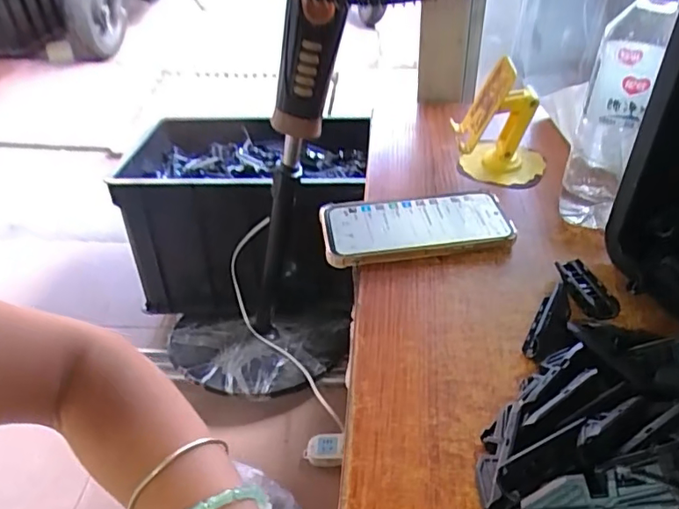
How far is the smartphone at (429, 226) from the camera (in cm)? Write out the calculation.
Edges: (324, 247), (512, 222)
True size parallel to the image plane ~ 17.3 cm
Size in the image = sqrt((512 - 324)**2 + (247 - 222)**2) = 190 px
Focal length ~ 540 px
Distance = focal length * true size / size in the image = 540 * 17.3 / 190 = 49.2 cm
